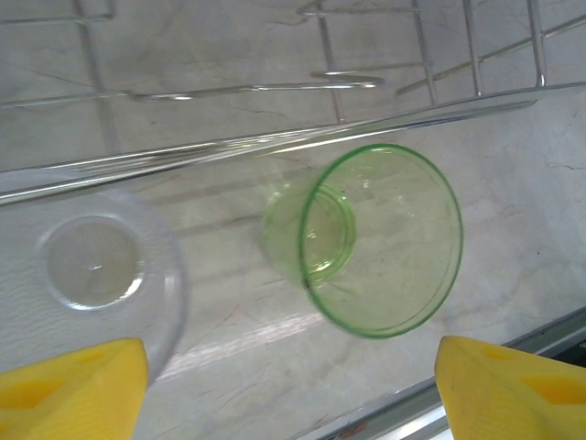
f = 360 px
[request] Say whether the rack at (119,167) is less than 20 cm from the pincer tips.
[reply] yep
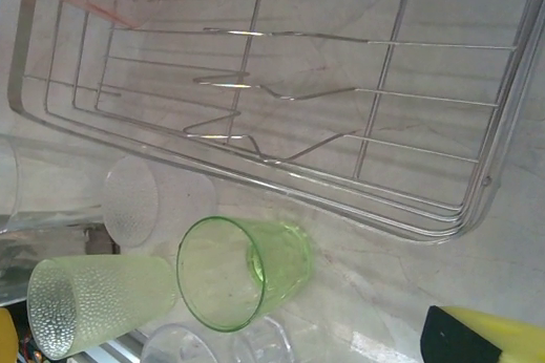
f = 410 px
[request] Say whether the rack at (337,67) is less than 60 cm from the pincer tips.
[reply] yep
